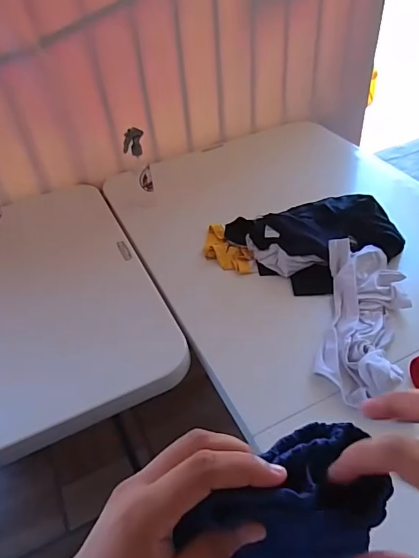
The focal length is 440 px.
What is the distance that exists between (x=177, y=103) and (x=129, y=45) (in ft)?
0.693

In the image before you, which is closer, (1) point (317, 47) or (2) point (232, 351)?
(2) point (232, 351)

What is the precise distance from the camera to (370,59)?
1462 mm

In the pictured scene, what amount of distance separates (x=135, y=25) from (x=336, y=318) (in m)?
0.891

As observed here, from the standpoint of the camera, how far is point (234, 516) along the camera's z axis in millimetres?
223

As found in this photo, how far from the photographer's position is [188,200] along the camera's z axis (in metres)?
1.172

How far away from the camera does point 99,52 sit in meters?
1.121

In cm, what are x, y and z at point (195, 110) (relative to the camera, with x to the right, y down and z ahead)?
(-4.2, -51.6, 133.2)

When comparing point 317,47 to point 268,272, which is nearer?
point 268,272

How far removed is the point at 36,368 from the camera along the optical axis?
1823 mm

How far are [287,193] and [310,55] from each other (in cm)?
45.2

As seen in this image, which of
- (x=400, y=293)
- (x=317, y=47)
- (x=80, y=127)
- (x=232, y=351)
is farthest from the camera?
(x=317, y=47)

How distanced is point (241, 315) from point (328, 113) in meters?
0.932

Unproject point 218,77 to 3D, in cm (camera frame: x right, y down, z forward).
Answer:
(2.8, -59.9, 129.7)

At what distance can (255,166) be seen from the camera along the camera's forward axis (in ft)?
4.970

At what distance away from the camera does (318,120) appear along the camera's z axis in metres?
1.511

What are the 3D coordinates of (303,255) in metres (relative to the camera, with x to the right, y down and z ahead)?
(0.195, -0.050, 0.904)

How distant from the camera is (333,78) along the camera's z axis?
1450mm

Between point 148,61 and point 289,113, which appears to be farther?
point 289,113

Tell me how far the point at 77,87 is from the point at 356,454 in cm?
117.5

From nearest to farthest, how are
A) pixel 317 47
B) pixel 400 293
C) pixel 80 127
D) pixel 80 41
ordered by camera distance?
pixel 400 293, pixel 80 41, pixel 80 127, pixel 317 47

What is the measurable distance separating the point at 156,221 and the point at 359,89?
2.936ft

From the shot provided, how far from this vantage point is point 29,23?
100.9 cm
